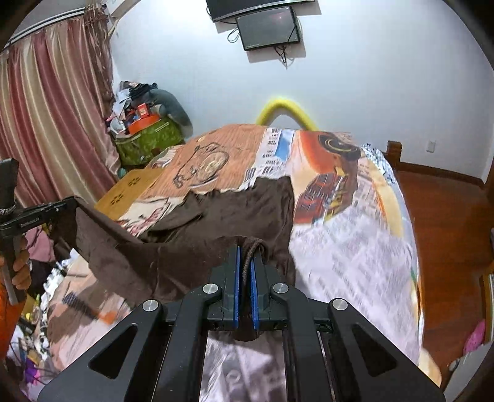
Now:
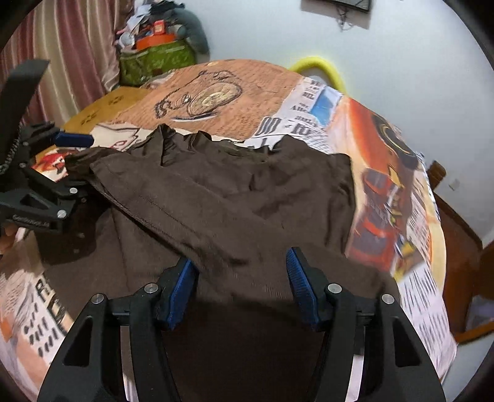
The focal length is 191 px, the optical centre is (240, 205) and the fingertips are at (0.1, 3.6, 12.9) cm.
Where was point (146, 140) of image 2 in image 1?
[183, 202]
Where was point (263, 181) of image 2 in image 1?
[251, 202]
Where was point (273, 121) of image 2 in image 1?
[251, 170]
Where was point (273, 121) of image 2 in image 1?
[251, 171]
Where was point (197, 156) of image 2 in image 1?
[216, 202]
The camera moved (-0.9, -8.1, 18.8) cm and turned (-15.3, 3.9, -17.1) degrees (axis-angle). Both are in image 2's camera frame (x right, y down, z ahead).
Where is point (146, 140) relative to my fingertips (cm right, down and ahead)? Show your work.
Same point in image 1: (183, 202)
Lens distortion: too large to triangulate
Depth ≈ 23.3 cm
Right of the camera ≈ -13.2 cm
Down from the camera ≈ -9.1 cm
Offset = (right, down, depth) - fingertips = (-13.2, -9.1, 23.3) - (0.1, 3.6, 12.9) = (-13.3, -12.7, 10.4) cm
Would closing now pinch that exact spot? no
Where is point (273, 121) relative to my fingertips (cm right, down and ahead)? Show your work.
Same point in image 1: (251, 170)
Lens distortion: too large to triangulate
Depth ≈ 28.5 cm
Right of the camera ≈ 5.3 cm
Down from the camera ≈ -13.7 cm
Offset = (right, down, depth) - fingertips = (5.3, -13.7, 28.5) - (0.1, 3.6, 12.9) = (5.2, -17.3, 15.6) cm
Would closing now pinch that exact spot? no
